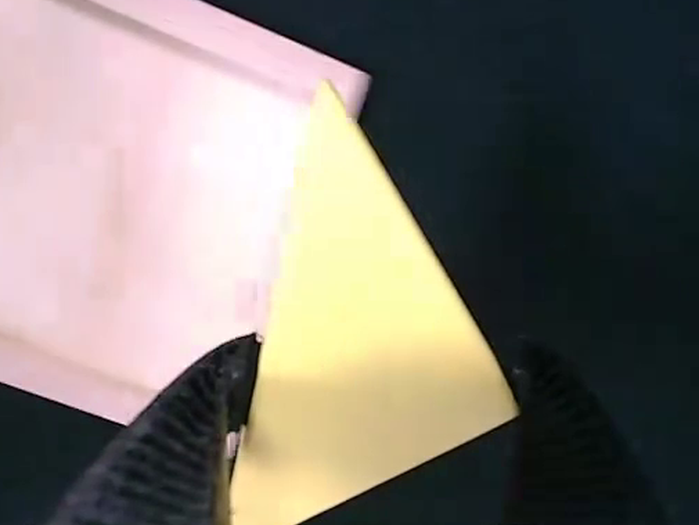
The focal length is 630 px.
Operator: From where this photo was taken, how far away is point x=359, y=105? Use centimetres. No need to be exact. Return JSON.
Robot: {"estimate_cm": 17}
Operator: Depth to point x=528, y=323, please. Use centimetres. No need to be exact. Return JSON.
Robot: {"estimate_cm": 19}
Operator: Find the distance between point x=353, y=49 and point x=528, y=323. Use centimetres. No need to be exact. Return JSON.
Robot: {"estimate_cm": 9}
Operator: Does point x=587, y=96 lie beyond 9 cm of the camera? Return JSON.
Robot: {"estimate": true}
Operator: Report the point-to-point distance between point x=608, y=244 and point x=359, y=105. Use centimetres. No need to be exact. Return JSON.
Robot: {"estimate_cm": 8}
Operator: depth from camera for point x=136, y=313
Use centimetres. No need to be exact. Return JSON.
Robot: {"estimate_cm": 18}
Operator: Distance of point x=608, y=244 from the lens? Use centimetres. No need to be exact. Return JSON.
Robot: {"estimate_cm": 18}
Operator: Measure the straight-line distance from point x=587, y=96 to point x=111, y=112. Use centimetres. No need to be exact. Return JSON.
Robot: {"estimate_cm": 13}
